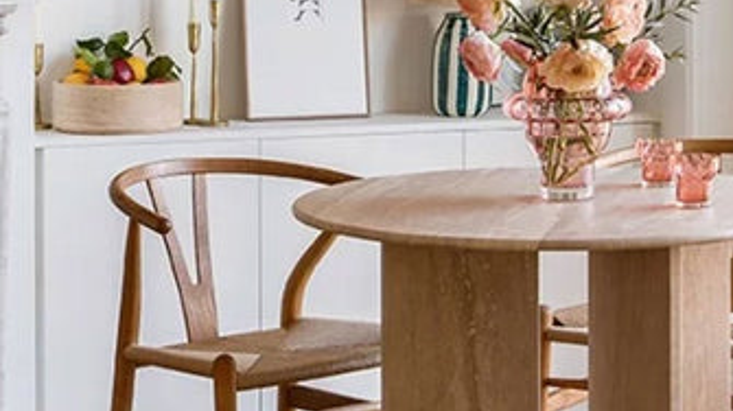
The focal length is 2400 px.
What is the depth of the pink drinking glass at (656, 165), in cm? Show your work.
Edge pixels: (659, 138), (659, 186)
Actual size ≈ 9.5 cm
Apparent size = 186 - 138 = 48 px
Distance from the camera = focal length * actual size / apparent size = 2400 * 9.5 / 48 = 475.0 cm
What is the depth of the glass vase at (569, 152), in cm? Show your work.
Edge pixels: (506, 105), (631, 105)
Actual size ≈ 24.2 cm
Apparent size = 631 - 506 = 125 px
Distance from the camera = focal length * actual size / apparent size = 2400 * 24.2 / 125 = 464.6 cm
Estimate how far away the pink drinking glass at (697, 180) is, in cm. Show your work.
Edge pixels: (697, 153), (697, 207)
Actual size ≈ 10.3 cm
Apparent size = 207 - 153 = 54 px
Distance from the camera = focal length * actual size / apparent size = 2400 * 10.3 / 54 = 457.8 cm
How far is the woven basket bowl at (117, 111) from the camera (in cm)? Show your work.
Edge pixels: (50, 107), (183, 107)
Actual size ≈ 33.9 cm
Apparent size = 183 - 50 = 133 px
Distance from the camera = focal length * actual size / apparent size = 2400 * 33.9 / 133 = 611.7 cm
